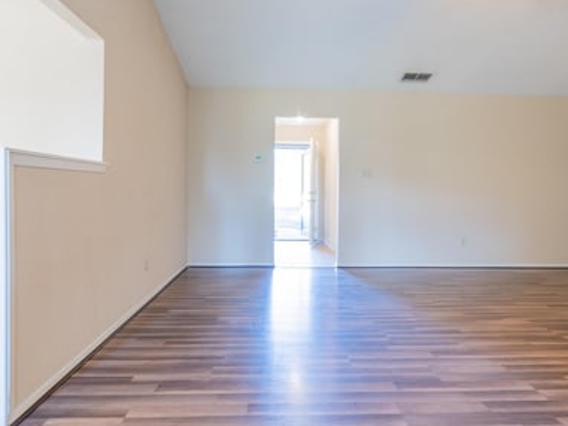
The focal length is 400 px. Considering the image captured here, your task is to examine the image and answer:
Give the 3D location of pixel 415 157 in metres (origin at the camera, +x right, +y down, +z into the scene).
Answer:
(1.85, -0.79, 5.57)

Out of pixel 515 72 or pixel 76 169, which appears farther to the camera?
pixel 515 72

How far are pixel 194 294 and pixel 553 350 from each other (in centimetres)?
310

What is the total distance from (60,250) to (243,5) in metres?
2.82

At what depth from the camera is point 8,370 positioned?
1.84 meters

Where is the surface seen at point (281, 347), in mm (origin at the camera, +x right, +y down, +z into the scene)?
(-13, 890, 2734)

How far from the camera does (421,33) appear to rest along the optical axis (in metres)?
4.21

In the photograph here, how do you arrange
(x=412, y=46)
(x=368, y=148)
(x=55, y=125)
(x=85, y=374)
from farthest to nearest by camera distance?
(x=368, y=148) → (x=412, y=46) → (x=55, y=125) → (x=85, y=374)

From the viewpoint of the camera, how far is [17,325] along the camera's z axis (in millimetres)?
1885

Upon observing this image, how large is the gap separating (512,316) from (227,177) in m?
3.74

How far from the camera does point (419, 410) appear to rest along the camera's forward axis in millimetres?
1948

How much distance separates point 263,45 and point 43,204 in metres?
3.17

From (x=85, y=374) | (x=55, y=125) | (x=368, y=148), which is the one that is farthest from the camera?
(x=368, y=148)

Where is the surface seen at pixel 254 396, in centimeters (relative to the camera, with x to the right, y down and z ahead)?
(-15, 93, 210)

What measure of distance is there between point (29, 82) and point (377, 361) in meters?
2.99

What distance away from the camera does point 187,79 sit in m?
5.28

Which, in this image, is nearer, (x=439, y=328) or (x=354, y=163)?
(x=439, y=328)

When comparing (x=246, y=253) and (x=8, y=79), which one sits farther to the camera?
(x=246, y=253)

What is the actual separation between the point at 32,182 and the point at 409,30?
3800 millimetres

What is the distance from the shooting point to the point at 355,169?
5.57 m

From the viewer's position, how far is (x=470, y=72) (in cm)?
496

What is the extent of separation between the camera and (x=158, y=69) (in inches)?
160

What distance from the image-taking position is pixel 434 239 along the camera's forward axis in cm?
565
